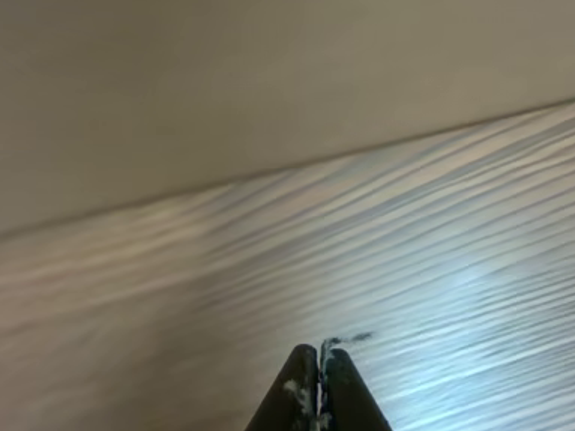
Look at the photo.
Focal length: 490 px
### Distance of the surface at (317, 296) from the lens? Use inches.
9.6 in

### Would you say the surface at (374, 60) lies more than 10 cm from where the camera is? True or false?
true

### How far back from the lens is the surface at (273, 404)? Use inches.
2.7 in

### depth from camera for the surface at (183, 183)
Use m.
0.262 m

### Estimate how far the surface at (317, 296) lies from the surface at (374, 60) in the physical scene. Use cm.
11.5 cm

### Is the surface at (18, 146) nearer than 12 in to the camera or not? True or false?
true

